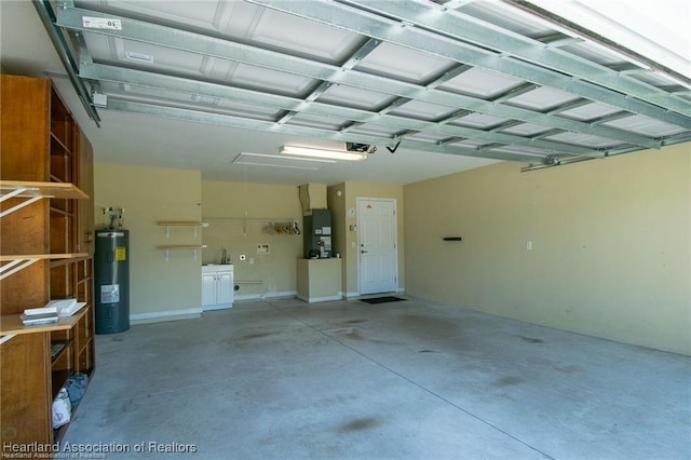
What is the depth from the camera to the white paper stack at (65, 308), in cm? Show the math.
Edges: (44, 306), (85, 306)
Actual span across the view ≈ 24.8 cm
Apparent span = 85 - 44 = 41 px
Focal length ≈ 370 px
Distance from the camera = focal length * actual span / apparent span = 370 * 24.8 / 41 = 223.8 cm
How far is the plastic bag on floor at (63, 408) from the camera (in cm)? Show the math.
Edges: (61, 388), (61, 427)
Actual span across the view ≈ 26.1 cm
Apparent span = 427 - 388 = 39 px
Distance from the camera = focal length * actual span / apparent span = 370 * 26.1 / 39 = 247.6 cm
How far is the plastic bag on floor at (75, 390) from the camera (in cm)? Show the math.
Edges: (87, 374), (71, 406)
Actual span across the view ≈ 28.6 cm
Apparent span = sqrt((87 - 71)^2 + (406 - 374)^2) = 36 px
Distance from the camera = focal length * actual span / apparent span = 370 * 28.6 / 36 = 293.9 cm
